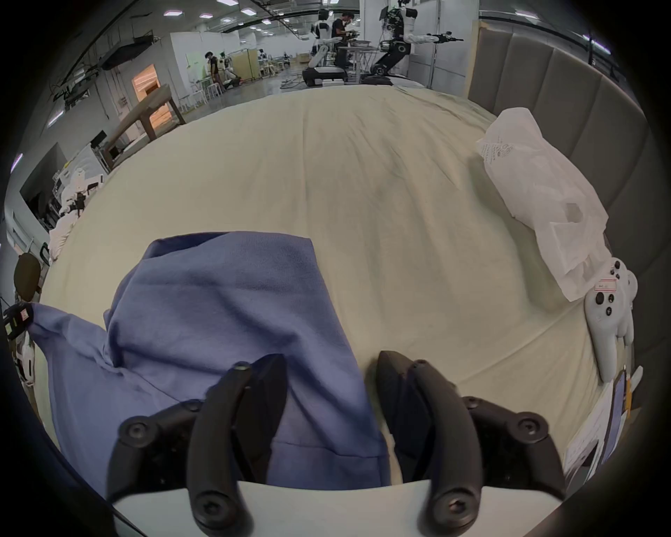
Input: How far from the camera would you say the point at 411,123 is?
[A] 54.2 centimeters
[B] 25.6 centimeters
[C] 242.8 centimeters
[D] 114.8 centimeters
Output: [B]
Input: Determine whether the point at 338,414 is located at a distance greater than 20 centimeters from the camera.
[A] Yes
[B] No
Output: [B]
Input: Which one is deeper in the image, the point at 358,418 or the point at 442,123?
[A] the point at 358,418
[B] the point at 442,123
Output: [B]
Input: Length of the straight line joining the point at 304,264 and the point at 469,159?
[A] 87.0 centimeters
[B] 25.7 centimeters
[C] 47.3 centimeters
Output: [B]
Input: Work out how far the point at 411,123 is from the point at 358,418.
[A] 225.3 centimeters
[B] 124.4 centimeters
[C] 38.0 centimeters
[D] 68.7 centimeters
Output: [C]
